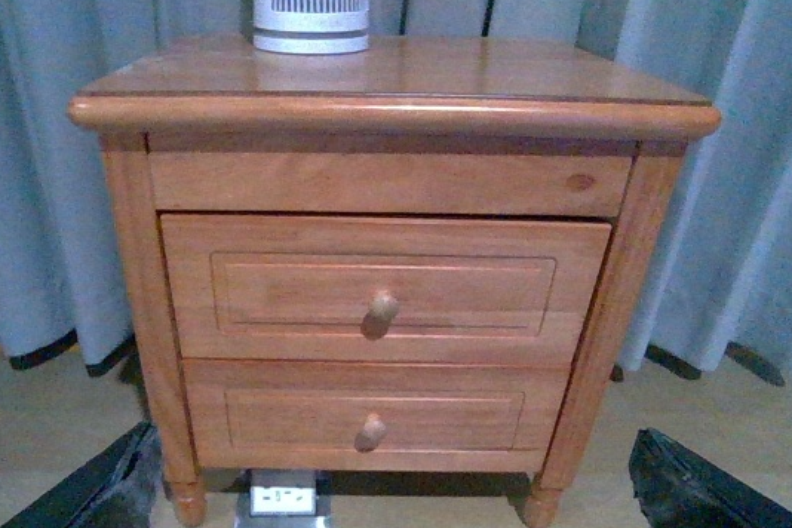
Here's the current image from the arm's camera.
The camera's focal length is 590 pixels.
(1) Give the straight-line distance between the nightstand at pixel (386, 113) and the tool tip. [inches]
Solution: Roughly 13.2 inches.
